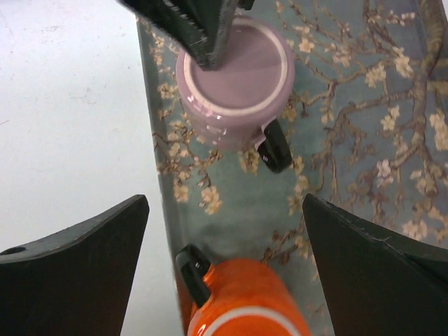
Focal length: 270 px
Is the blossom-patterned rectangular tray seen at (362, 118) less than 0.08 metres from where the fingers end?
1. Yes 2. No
2
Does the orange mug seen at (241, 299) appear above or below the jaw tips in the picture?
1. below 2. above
1
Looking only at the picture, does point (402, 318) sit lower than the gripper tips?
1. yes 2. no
1
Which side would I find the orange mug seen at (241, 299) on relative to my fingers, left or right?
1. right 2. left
1
